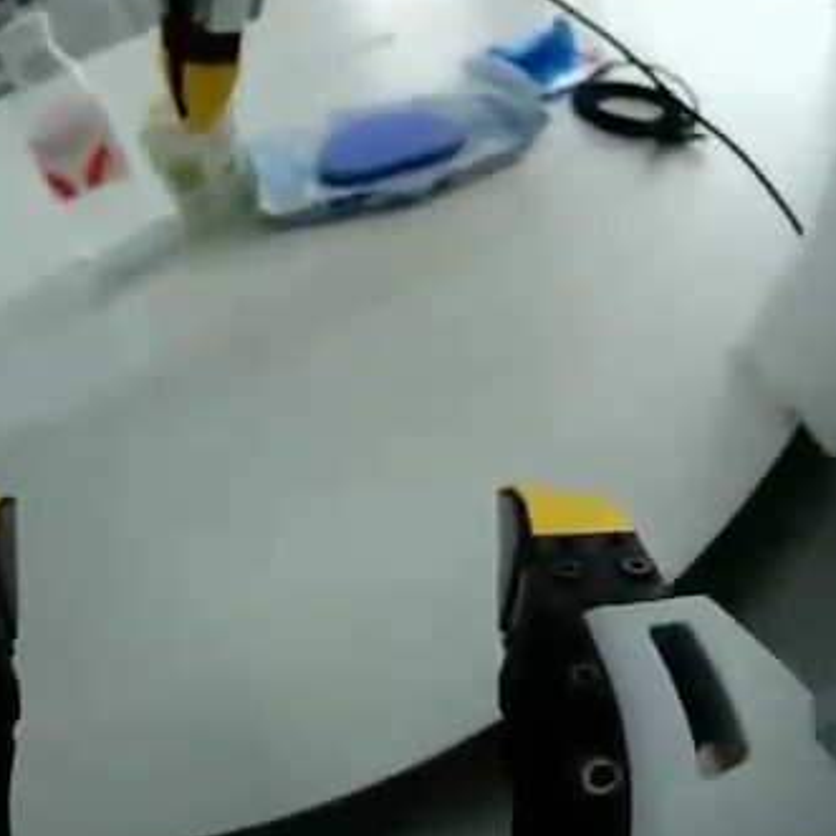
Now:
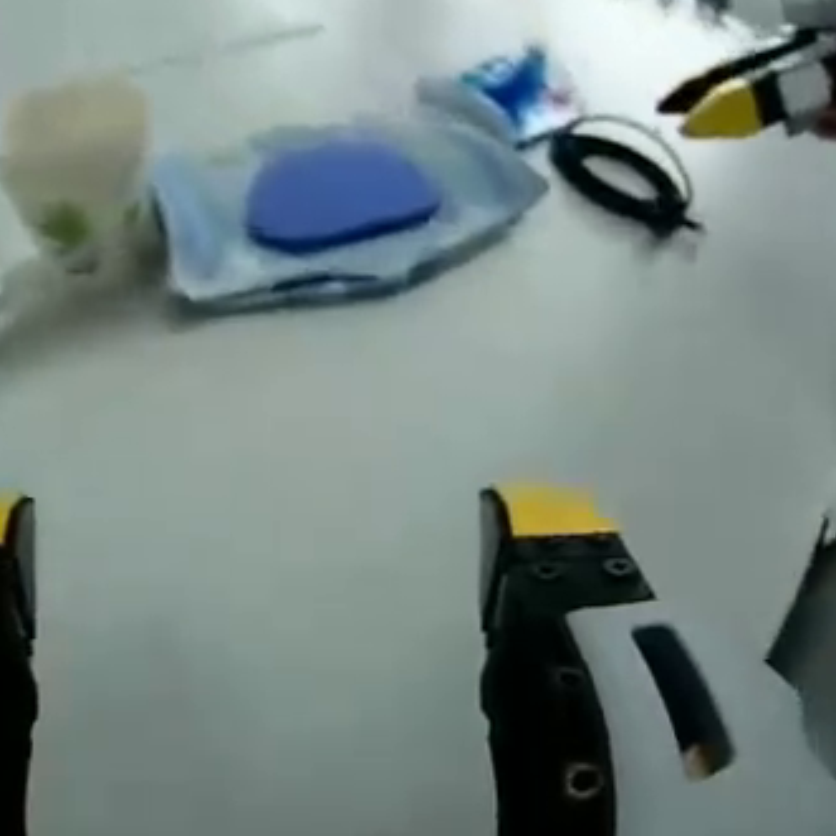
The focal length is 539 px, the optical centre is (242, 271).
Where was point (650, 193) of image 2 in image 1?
[657, 115]
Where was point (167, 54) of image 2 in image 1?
[269, 72]
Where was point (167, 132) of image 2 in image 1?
[268, 125]
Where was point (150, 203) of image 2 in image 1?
[244, 157]
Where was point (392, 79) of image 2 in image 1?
[445, 64]
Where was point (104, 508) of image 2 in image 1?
[207, 340]
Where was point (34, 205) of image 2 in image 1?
[163, 160]
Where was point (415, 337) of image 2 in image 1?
[434, 227]
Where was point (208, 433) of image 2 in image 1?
[281, 292]
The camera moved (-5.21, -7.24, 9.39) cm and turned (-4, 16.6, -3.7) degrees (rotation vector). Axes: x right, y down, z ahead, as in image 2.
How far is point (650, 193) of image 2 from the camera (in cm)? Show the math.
Same point in image 1: (657, 115)
Lens distortion: too large to triangulate
Estimated depth ~ 30.2 cm
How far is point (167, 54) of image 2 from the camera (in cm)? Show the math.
Same point in image 1: (269, 72)
Lens distortion: too large to triangulate
Estimated depth ~ 47.6 cm
